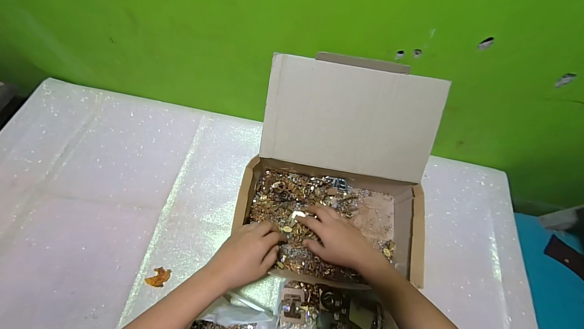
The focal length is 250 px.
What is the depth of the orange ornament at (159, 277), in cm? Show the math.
Edges: (164, 268), (150, 286)
True size ≈ 4.3 cm
Apparent size = √((164 − 150)² + (286 − 268)²) = 23 px
Distance = focal length × true size / apparent size = 250 × 4.3 / 23 = 46.7 cm
